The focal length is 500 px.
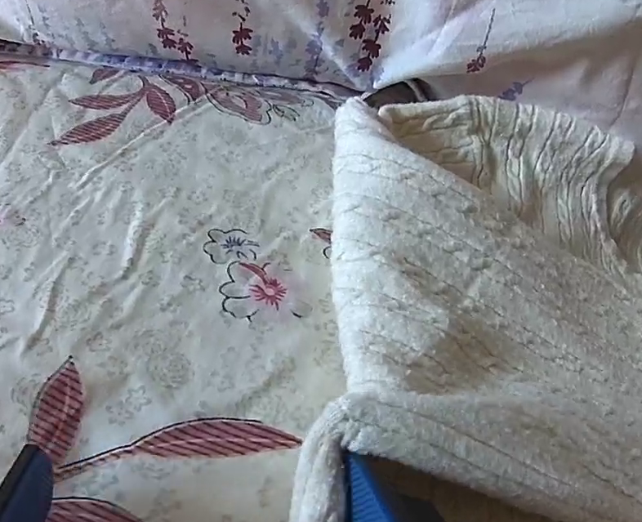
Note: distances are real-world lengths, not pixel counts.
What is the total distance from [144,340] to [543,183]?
0.688ft

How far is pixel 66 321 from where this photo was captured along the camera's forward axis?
13.5 centimetres

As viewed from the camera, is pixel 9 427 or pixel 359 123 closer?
pixel 9 427

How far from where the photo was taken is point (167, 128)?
0.211 meters

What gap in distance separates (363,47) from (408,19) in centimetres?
2.9

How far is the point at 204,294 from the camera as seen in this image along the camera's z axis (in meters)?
0.157

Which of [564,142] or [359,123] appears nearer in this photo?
[359,123]

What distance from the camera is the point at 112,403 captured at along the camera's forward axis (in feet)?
0.399

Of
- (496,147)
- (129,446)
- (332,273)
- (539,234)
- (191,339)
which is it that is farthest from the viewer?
(496,147)

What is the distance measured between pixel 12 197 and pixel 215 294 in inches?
3.59

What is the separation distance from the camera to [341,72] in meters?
0.247

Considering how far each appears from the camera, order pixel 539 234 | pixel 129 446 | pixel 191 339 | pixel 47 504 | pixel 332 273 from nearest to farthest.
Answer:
pixel 47 504 → pixel 129 446 → pixel 191 339 → pixel 332 273 → pixel 539 234

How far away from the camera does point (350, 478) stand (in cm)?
10.7

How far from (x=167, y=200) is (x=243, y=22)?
0.103 meters

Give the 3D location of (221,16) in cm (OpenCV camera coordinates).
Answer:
(-4.0, -11.8, 21.6)

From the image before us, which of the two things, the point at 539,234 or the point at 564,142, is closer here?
the point at 539,234

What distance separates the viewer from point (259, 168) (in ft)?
0.675

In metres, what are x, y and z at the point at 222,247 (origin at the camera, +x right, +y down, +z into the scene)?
(-0.034, -0.005, 0.173)

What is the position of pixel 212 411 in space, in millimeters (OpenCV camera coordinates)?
(-29, 41, 129)

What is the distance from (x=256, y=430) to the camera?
128 mm

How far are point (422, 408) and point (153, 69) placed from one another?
0.220 m

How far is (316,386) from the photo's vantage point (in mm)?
144

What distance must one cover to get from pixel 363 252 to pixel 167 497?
0.313 ft
